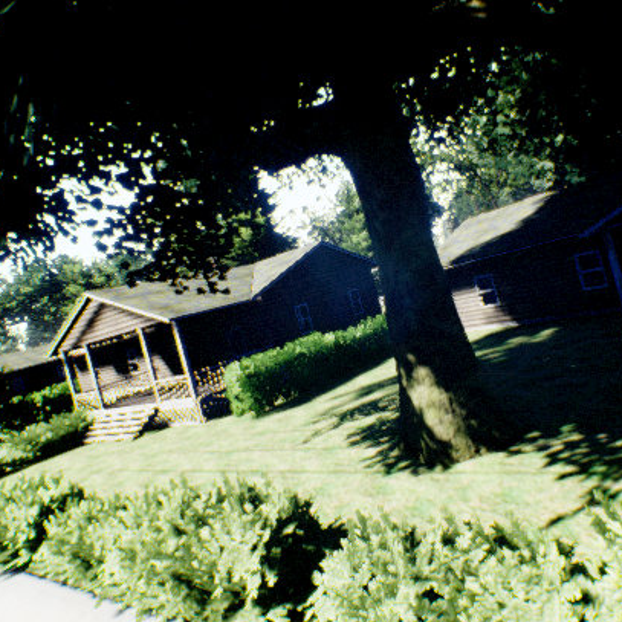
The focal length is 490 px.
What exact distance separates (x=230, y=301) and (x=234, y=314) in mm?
3508

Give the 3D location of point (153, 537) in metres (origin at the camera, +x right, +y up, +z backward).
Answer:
(-2.43, -3.53, -8.25)

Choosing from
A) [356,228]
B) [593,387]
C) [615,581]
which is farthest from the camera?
[356,228]

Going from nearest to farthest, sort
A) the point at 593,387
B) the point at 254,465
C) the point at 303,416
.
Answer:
the point at 593,387 → the point at 254,465 → the point at 303,416

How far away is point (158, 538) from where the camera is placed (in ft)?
26.8

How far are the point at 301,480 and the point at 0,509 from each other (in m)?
7.19

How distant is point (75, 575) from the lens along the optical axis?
9486mm

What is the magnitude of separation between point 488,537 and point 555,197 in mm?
22236

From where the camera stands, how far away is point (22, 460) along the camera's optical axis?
2302cm

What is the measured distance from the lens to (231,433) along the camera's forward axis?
17.9 meters

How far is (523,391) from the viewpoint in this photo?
498 inches

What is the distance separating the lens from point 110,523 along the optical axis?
936 cm

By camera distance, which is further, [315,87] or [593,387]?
[315,87]

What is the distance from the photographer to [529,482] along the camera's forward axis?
8.04 metres

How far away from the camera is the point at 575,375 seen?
41.7 ft

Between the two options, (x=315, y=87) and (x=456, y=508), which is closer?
(x=456, y=508)

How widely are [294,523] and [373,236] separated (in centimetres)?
588

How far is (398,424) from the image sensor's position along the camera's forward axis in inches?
520

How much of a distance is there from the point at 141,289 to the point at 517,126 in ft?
84.0

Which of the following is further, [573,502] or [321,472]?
[321,472]

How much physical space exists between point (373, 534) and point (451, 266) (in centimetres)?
1850

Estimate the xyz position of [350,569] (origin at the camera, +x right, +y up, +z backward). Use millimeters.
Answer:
(477, -2888, -5683)

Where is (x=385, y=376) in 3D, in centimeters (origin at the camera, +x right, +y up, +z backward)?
(308, -258, -1962)
